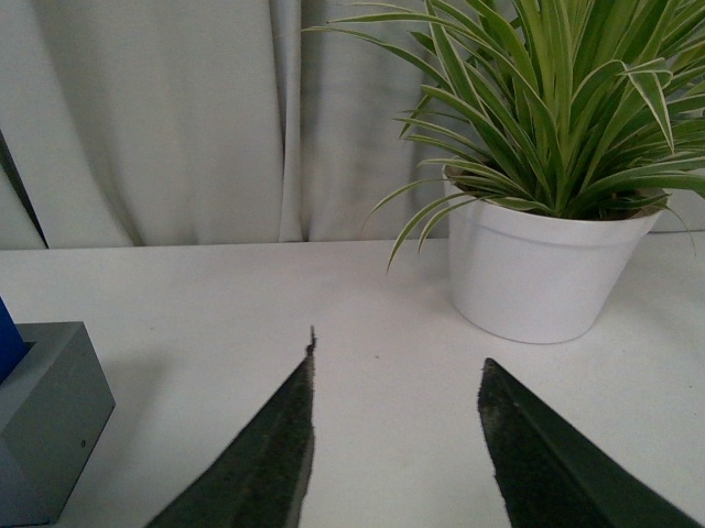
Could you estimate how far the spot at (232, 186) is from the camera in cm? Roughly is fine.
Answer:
50
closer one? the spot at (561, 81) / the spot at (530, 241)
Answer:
spot at (561, 81)
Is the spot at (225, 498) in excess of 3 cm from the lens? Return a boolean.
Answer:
true
